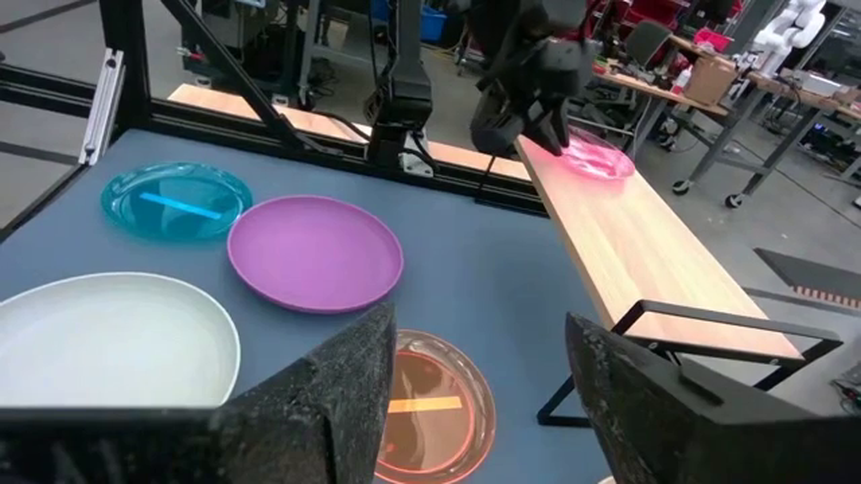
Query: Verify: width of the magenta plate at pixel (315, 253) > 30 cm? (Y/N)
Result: N
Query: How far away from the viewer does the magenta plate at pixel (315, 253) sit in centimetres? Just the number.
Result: 50.9
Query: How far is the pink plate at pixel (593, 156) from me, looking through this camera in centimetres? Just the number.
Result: 60.3
